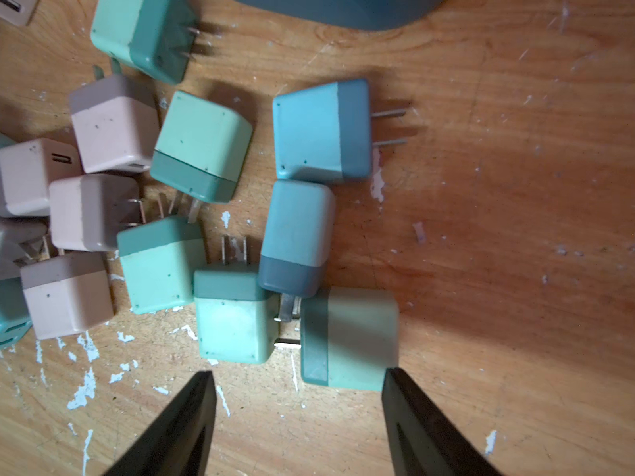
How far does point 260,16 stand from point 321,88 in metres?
0.071

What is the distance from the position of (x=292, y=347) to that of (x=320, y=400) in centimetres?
3.3

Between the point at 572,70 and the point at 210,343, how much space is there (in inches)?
8.43

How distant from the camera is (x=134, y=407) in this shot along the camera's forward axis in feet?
0.590

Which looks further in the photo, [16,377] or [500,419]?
[16,377]

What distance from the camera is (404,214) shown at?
0.145 m

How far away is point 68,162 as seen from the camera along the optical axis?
0.166 m

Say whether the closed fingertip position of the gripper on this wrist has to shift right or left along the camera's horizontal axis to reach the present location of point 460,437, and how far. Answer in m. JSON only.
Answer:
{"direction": "right", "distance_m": 0.042}

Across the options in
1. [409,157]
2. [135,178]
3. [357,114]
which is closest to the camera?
[357,114]

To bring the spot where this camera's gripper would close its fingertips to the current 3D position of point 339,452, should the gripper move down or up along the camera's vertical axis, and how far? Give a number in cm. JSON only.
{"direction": "down", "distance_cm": 6.8}

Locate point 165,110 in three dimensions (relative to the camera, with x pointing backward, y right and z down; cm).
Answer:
(-16.2, -9.7, -7.6)

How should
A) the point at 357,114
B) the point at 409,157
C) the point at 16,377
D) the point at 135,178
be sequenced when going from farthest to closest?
the point at 16,377 > the point at 135,178 > the point at 409,157 > the point at 357,114

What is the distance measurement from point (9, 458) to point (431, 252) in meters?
0.352

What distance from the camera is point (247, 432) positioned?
0.168m

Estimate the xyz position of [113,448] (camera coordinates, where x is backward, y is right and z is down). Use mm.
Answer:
(-185, -147, 142)

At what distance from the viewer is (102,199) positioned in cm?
14.4

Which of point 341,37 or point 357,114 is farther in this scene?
point 341,37

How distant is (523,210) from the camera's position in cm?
13.7

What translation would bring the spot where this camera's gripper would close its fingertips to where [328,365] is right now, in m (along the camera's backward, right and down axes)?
(-0.033, 0.011, 0.008)

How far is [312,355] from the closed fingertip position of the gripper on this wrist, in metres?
0.034

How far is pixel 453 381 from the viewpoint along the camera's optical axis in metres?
0.147

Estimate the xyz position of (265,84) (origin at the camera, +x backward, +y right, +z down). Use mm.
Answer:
(-151, -31, -83)

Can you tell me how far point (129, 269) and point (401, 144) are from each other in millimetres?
162

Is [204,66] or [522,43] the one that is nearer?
[522,43]

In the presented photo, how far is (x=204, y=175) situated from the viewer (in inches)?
5.22

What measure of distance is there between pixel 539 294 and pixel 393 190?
0.083m

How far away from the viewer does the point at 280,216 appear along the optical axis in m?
0.118
